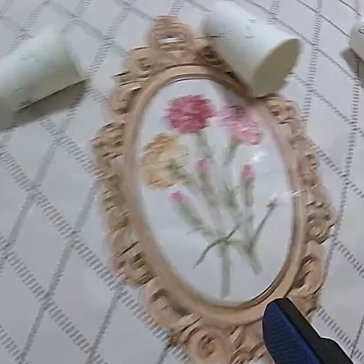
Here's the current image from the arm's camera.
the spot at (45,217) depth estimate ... 31cm
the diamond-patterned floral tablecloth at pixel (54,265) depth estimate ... 30cm
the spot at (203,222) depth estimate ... 31cm
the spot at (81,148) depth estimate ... 33cm
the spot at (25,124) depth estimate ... 34cm
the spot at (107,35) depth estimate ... 38cm
